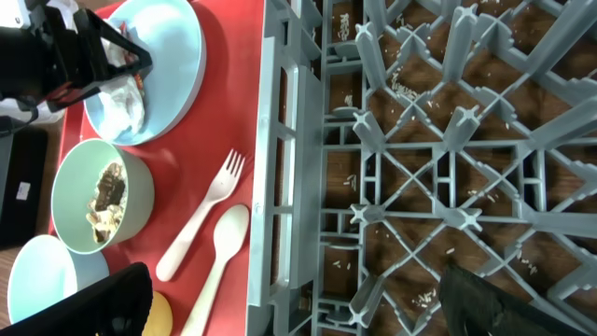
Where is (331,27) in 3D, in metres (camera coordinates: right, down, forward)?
(0.032, -0.126, 0.273)

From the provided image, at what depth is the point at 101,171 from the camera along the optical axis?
1.129 ft

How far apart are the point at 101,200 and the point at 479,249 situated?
36.2 cm

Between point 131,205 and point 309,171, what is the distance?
18.8 centimetres

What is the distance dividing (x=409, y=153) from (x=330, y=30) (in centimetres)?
13.1

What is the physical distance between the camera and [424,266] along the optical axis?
0.710ft

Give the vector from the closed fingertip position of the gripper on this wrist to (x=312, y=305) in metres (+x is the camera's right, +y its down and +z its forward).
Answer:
(0.013, 0.076, 0.145)

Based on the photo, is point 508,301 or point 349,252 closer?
point 508,301

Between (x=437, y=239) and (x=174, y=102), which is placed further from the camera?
(x=174, y=102)

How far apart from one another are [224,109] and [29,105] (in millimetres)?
183

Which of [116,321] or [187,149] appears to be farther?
[187,149]

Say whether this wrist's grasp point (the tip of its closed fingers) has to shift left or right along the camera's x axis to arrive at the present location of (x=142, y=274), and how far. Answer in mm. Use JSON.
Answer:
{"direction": "left", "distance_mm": 46}

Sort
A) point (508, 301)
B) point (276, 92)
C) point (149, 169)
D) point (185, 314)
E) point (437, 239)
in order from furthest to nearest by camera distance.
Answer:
point (149, 169)
point (185, 314)
point (437, 239)
point (276, 92)
point (508, 301)

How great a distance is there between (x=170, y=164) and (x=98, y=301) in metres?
0.28

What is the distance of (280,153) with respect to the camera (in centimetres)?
20.9

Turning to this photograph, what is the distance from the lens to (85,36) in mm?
261

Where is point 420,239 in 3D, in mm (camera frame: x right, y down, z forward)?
(94, 54, 227)

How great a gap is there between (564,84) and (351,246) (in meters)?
0.18

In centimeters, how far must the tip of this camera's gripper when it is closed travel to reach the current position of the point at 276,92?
12.2

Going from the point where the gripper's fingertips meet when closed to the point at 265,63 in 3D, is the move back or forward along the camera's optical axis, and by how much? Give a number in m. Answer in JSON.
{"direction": "forward", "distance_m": 0.091}

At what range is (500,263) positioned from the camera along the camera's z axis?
0.19 m

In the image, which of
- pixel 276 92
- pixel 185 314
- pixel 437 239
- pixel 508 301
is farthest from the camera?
pixel 185 314

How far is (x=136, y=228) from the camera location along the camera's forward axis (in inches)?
12.43

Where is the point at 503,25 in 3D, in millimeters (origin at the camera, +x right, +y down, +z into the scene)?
(138, -94, 199)

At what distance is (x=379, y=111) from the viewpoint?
24.7 cm

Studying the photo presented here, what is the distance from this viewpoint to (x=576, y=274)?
0.19 meters

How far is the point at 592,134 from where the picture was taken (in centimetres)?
19.3
